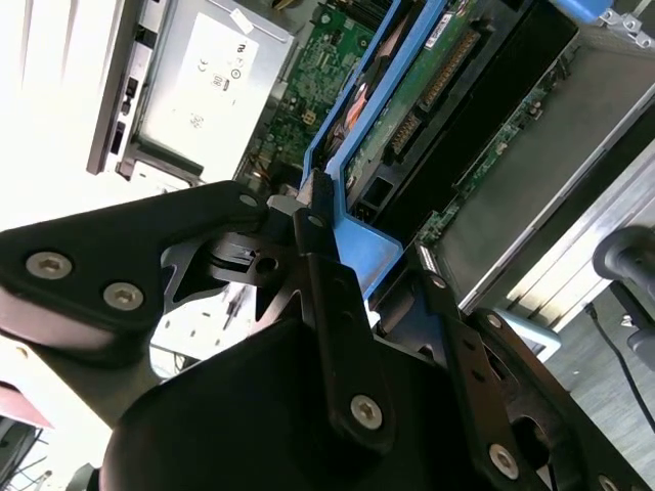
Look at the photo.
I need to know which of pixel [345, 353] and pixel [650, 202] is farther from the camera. Pixel [650, 202]
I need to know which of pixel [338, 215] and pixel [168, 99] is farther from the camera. Pixel [168, 99]
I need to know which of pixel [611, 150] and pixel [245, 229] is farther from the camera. Pixel [611, 150]
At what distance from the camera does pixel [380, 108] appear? 0.152 m
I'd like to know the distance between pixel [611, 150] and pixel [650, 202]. 0.288 m
